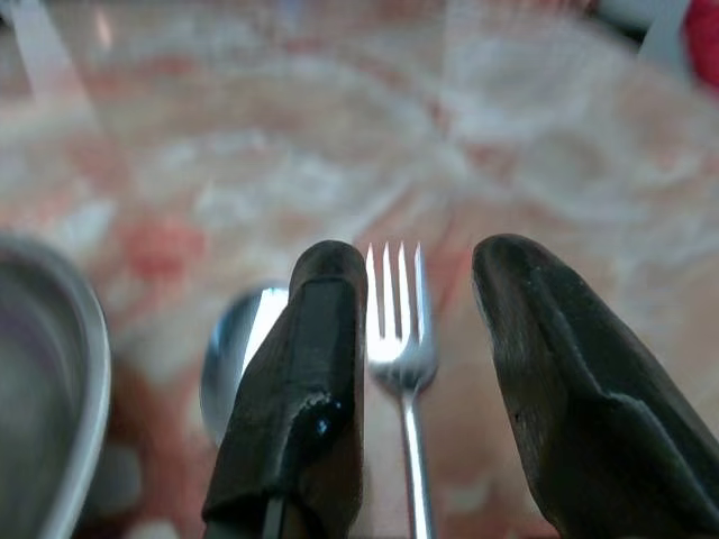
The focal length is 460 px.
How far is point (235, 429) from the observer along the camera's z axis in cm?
6.3

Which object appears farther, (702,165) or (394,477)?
(702,165)

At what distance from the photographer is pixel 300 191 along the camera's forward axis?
222 mm

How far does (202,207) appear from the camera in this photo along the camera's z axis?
0.701 feet

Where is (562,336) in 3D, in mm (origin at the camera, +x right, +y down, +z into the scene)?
(28, 10, 63)

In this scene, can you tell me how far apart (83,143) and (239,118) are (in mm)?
94

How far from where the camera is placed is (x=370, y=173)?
0.233m

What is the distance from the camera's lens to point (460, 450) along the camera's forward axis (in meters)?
0.120

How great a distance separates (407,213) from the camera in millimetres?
205

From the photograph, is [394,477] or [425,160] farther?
[425,160]

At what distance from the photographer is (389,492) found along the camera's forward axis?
0.113 meters

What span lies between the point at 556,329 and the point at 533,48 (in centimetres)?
38.9

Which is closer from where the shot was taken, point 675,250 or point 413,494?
point 413,494

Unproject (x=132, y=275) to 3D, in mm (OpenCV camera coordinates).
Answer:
(-90, 4, 179)

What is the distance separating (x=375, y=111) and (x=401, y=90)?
0.041 m

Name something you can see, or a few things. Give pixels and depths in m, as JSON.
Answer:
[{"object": "fork", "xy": [400, 337], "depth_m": 0.145}]

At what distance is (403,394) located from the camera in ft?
0.433

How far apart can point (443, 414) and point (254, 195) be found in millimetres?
141
